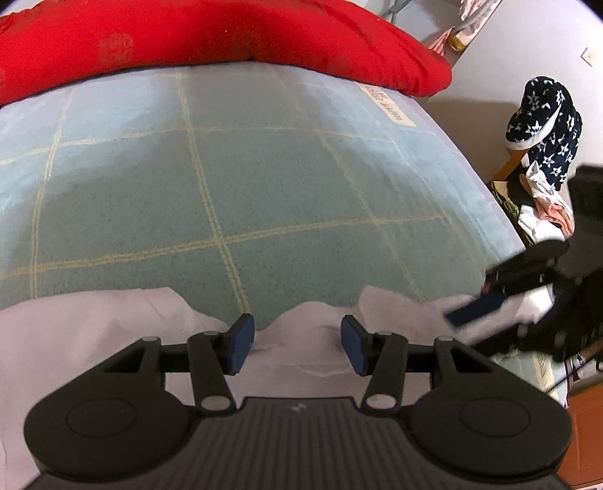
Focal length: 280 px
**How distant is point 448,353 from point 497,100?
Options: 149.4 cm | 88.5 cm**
149.4 cm

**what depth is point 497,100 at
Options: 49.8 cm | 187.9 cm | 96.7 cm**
96.7 cm

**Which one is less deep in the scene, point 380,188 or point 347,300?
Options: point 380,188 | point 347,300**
point 347,300

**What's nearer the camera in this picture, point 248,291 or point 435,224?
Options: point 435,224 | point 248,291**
point 248,291

